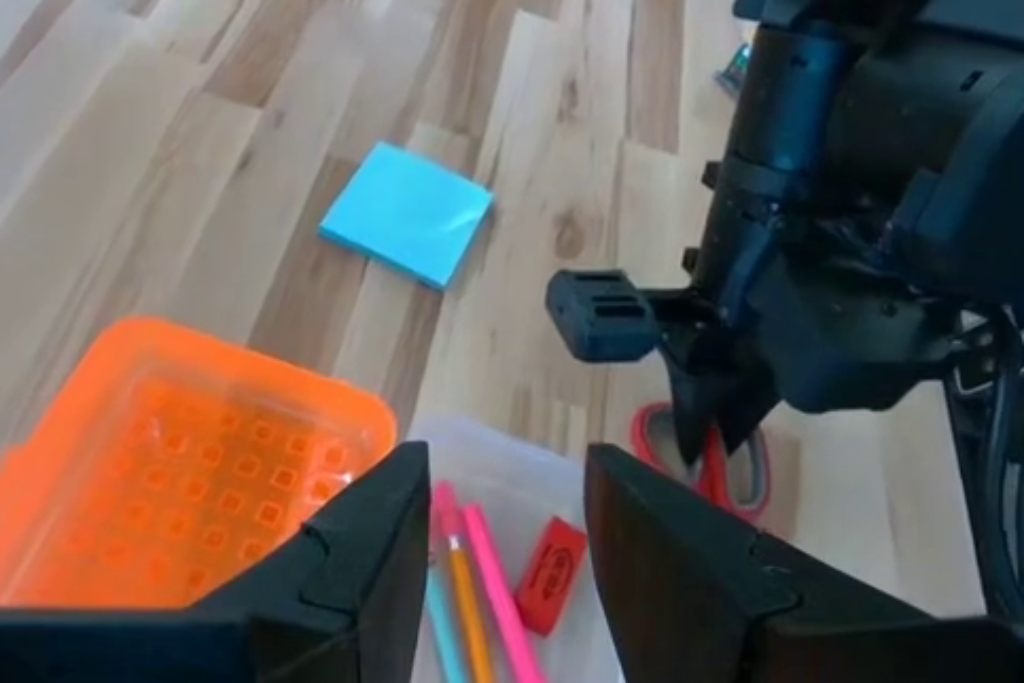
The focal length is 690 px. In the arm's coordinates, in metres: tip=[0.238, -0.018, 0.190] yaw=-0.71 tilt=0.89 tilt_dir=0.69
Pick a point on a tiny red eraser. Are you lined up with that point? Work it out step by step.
Tiny red eraser: at (552, 571)
Going straight down, the gripper lands at: (377, 647)
Error right in the image ≈ 0.075 m
Error up in the image ≈ 0.033 m
Image right, in the arm's axes = (cos(yaw), sin(yaw)) = (cos(-0.71), sin(-0.71)) = (0.758, -0.652)
Image up, in the arm's axes = (-sin(yaw), cos(yaw)) = (0.652, 0.758)
Move = error right × image right + error up × image up = 0.075 × (0.758, -0.652) + 0.033 × (0.652, 0.758) = (0.078, -0.024) m
New position = tip + move = (0.238, -0.018) + (0.078, -0.024) = (0.316, -0.042) m
Length of the move = √(0.078² + (-0.024)²) = 0.082 m
Lined up (within 0.02 m)? 0.082 ≥ 0.02, so no
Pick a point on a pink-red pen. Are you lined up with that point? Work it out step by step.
Pink-red pen: at (503, 605)
Going straight down, the gripper lands at: (377, 647)
Error right in the image ≈ 0.052 m
Error up in the image ≈ 0.017 m
Image right, in the arm's axes = (cos(yaw), sin(yaw)) = (cos(-0.71), sin(-0.71)) = (0.758, -0.652)
Image up, in the arm's axes = (-sin(yaw), cos(yaw)) = (0.652, 0.758)
Move = error right × image right + error up × image up = 0.052 × (0.758, -0.652) + 0.017 × (0.652, 0.758) = (0.051, -0.021) m
New position = tip + move = (0.238, -0.018) + (0.051, -0.021) = (0.289, -0.039) m
Length of the move = √(0.051² + (-0.021)²) = 0.055 m
Lined up (within 0.02 m)? 0.055 ≥ 0.02, so no
